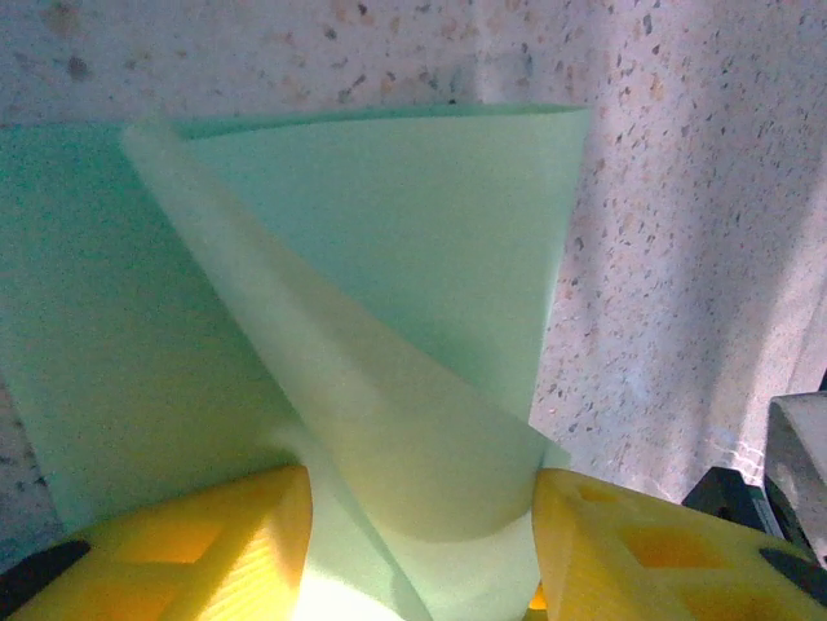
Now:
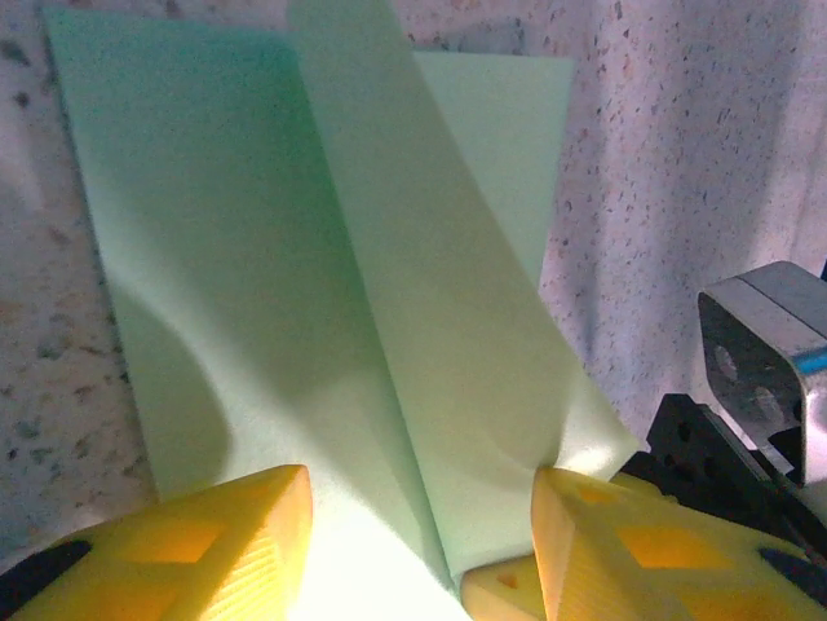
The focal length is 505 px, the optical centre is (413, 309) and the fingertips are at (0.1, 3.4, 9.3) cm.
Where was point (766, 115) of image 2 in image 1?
[815, 124]
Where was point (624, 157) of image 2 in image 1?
[647, 185]
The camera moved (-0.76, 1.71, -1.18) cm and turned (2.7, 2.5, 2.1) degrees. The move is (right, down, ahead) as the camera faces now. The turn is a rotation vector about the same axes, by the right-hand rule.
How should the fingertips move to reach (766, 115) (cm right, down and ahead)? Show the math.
Same point in image 1: (815, 124)
Lens distortion: small
Corrected for the turn = (815, 124) rotated by (-2.7, -2.5, -2.1) degrees = (768, 143)
Parallax in y = 143 - 115 = 28 px
Pixels from centre = 143 - 309 = -166 px
Depth = (focal length × move down - pixels from centre × move ahead) / parallax = (505 × 1.71 - (-166) × (-1.18)) / 28 = (863.55 - 195.88) / 28 = 667.67 / 28 = 23.8 cm
Right of the camera ≈ 16.9 cm
Down from the camera ≈ -9.3 cm
Offset = (right, down, depth) - fingertips = (16.9, -9.3, 23.8) - (0.1, 3.4, 9.3) = (16.8, -12.7, 14.5) cm
Between the fingers? no
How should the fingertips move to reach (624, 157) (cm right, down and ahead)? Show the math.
Same point in image 1: (647, 185)
Lens distortion: small
Corrected for the turn = (647, 185) rotated by (-2.7, -2.5, -2.1) degrees = (614, 204)
Parallax in y = 204 - 157 = 47 px
Pixels from centre = 204 - 309 = -105 px
Depth = (focal length × move down - pixels from centre × move ahead) / parallax = (505 × 1.71 - (-105) × (-1.18)) / 47 = (863.55 - 123.9) / 47 = 739.65 / 47 = 15.7 cm
Right of the camera = (x - centre x) × depth / focal length = (624 - 413) × 15.7 / 505 = 6.6 cm
Down from the camera = (y - centre y) × depth / focal length = (157 - 309) × 15.7 / 505 = -4.7 cm
Offset = (right, down, depth) - fingertips = (6.6, -4.7, 15.7) - (0.1, 3.4, 9.3) = (6.5, -8.1, 6.4) cm
Between the fingers? no
